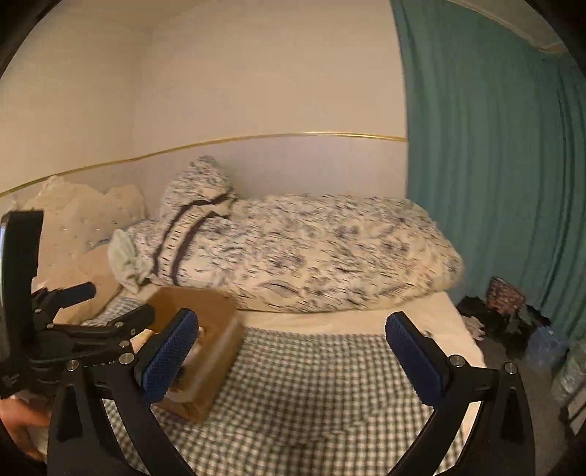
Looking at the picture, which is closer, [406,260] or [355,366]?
[355,366]

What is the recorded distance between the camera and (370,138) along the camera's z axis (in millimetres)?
1102

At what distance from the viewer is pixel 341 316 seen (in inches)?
24.99

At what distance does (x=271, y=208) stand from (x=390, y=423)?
0.780 meters

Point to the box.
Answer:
[216, 330]

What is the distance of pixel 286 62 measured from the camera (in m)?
1.031

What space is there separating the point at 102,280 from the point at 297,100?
1.335 m

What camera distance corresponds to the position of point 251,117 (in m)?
1.206

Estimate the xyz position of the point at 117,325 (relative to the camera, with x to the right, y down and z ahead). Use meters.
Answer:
(-0.120, 0.054, 0.114)

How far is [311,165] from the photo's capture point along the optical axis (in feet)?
4.043

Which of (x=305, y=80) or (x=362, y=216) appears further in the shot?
(x=305, y=80)

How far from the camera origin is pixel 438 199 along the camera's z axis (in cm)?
115.4

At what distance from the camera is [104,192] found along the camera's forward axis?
122.3 centimetres

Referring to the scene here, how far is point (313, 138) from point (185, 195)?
75.6 cm

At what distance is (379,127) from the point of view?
1.069 m

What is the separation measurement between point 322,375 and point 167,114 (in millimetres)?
1833

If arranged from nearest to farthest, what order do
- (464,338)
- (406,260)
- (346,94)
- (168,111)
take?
(464,338) < (406,260) < (346,94) < (168,111)

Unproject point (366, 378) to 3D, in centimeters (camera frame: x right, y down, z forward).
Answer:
(16.2, 29.1, 41.7)
